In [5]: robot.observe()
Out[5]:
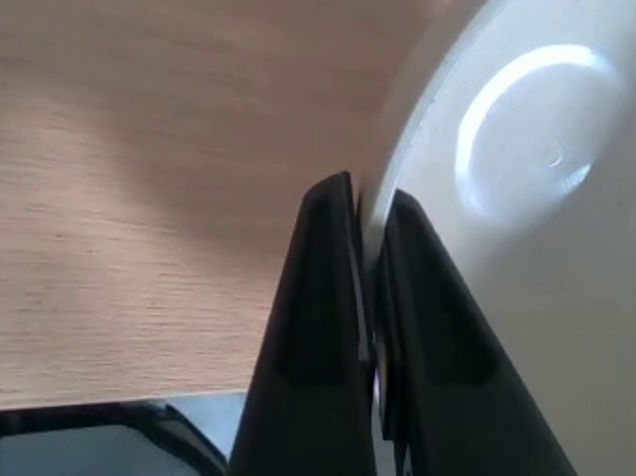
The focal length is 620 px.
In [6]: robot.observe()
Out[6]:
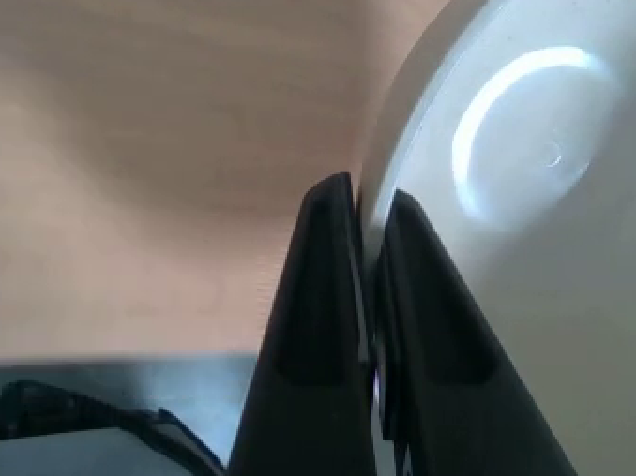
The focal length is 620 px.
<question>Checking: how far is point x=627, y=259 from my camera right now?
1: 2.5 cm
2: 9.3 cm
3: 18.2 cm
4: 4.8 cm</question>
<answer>3</answer>
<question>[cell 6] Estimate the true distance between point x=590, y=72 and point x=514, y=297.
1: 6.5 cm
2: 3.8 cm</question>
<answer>1</answer>
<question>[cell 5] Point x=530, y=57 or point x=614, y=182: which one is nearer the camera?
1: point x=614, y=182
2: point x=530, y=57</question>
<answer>2</answer>
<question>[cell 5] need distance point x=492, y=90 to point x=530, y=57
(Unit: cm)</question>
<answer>1.2 cm</answer>
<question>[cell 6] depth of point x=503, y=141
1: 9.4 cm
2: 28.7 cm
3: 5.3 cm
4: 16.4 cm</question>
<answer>4</answer>
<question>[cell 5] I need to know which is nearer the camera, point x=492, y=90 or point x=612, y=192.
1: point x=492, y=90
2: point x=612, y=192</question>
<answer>1</answer>
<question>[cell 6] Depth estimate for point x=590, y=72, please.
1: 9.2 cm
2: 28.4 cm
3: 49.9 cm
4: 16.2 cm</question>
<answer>4</answer>
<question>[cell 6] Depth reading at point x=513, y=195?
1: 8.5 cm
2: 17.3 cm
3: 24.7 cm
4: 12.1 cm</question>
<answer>2</answer>
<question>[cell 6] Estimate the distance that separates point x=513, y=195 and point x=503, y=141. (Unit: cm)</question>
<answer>1.7 cm</answer>
